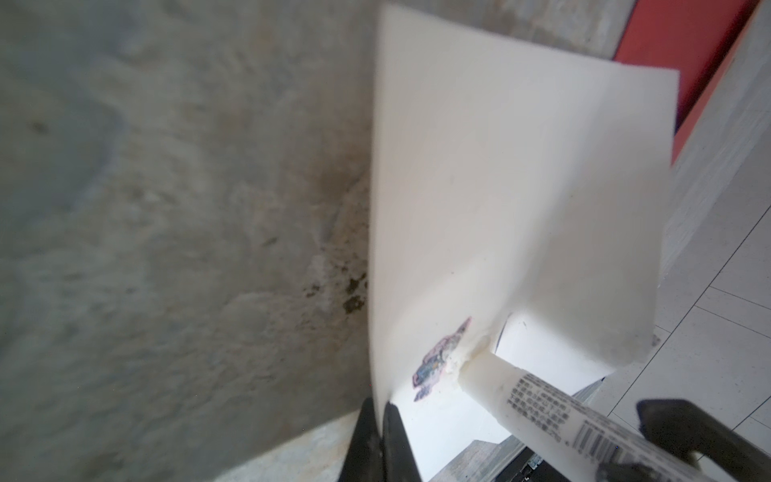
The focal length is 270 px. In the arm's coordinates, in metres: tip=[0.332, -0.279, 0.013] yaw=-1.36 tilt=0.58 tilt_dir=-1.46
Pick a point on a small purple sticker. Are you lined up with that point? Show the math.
Small purple sticker: at (427, 375)
Spot straight below the gripper: (363, 402)
Offset right in the picture ~ 0.029 m
Offset up in the picture ~ -0.004 m
Picture right, in the arm's axes = (cos(yaw), sin(yaw)) = (cos(-1.36), sin(-1.36)) = (0.209, -0.978)
Picture up, in the arm's axes = (-sin(yaw), cos(yaw)) = (0.978, 0.209)
Move = offset right * picture right + offset up * picture up = 0.029 * (0.209, -0.978) + (-0.004) * (0.978, 0.209) = (0.002, -0.029) m
Goal = tip + move = (0.332, -0.279) + (0.002, -0.029) = (0.334, -0.308) m
Length of the move = sqrt(0.002**2 + (-0.029)**2) = 0.029 m
Lined up (within 0.02 m)? 0.029 >= 0.02, so no
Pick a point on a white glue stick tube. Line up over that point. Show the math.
White glue stick tube: at (566, 432)
Spot straight below the gripper: (363, 402)
Offset right in the picture ~ 0.053 m
Offset up in the picture ~ -0.003 m
Picture right, in the arm's axes = (cos(yaw), sin(yaw)) = (cos(-1.36), sin(-1.36)) = (0.209, -0.978)
Picture up, in the arm's axes = (-sin(yaw), cos(yaw)) = (0.978, 0.209)
Move = offset right * picture right + offset up * picture up = 0.053 * (0.209, -0.978) + (-0.003) * (0.978, 0.209) = (0.008, -0.052) m
Goal = tip + move = (0.332, -0.279) + (0.008, -0.052) = (0.340, -0.331) m
Length of the move = sqrt(0.008**2 + (-0.052)**2) = 0.053 m
Lined up before moving (within 0.02 m)? 0.053 >= 0.02, so no
